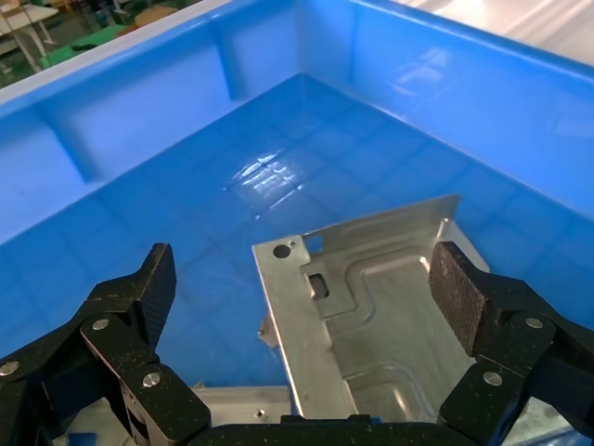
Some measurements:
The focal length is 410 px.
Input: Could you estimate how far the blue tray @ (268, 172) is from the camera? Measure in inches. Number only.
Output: 12.1
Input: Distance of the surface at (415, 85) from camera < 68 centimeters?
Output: Yes.
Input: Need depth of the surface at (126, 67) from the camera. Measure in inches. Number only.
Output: 10.8
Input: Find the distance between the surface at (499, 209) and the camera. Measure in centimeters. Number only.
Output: 27.5
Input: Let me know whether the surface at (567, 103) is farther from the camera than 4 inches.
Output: Yes.
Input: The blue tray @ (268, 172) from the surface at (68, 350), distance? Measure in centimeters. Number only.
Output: 22.4
